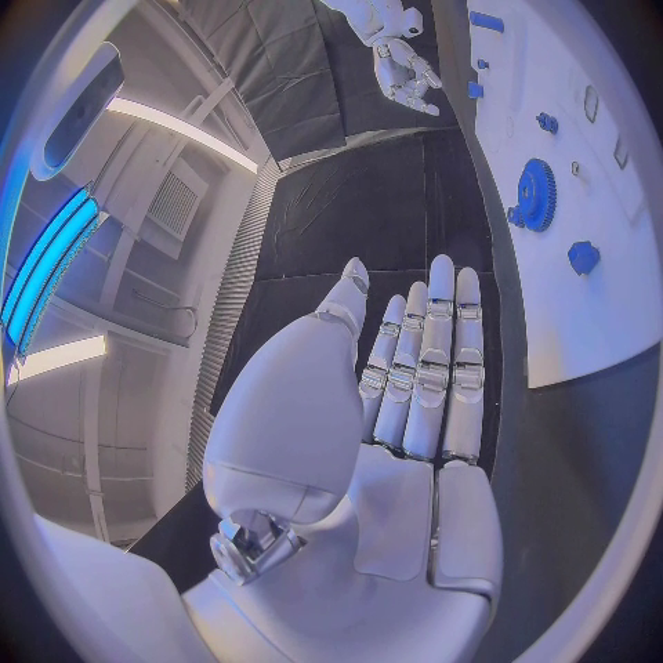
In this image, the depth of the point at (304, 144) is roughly 1.08 meters.
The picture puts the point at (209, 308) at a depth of 1.44 meters.
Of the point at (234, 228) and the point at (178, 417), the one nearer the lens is the point at (178, 417).
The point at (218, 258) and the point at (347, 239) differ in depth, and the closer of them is the point at (347, 239).
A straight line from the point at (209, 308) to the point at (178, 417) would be 0.86 meters long.
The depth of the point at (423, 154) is 0.77 meters.
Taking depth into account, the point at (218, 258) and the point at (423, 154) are 1.82 meters apart.
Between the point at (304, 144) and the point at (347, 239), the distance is 0.80 meters.
